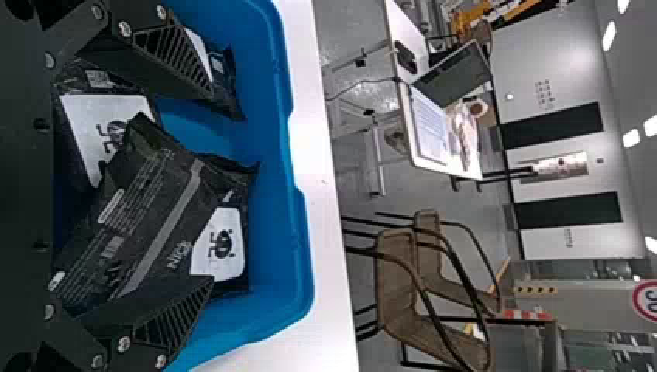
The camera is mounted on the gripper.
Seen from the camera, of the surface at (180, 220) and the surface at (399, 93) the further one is the surface at (399, 93).
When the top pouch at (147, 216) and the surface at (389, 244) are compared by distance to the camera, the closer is the top pouch at (147, 216).
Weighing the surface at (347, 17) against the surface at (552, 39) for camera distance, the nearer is the surface at (347, 17).
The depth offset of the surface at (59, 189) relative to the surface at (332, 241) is -282 millimeters.
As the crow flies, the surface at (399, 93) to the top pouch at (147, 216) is 939 millimeters.
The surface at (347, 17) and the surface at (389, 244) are 1835 millimeters apart.
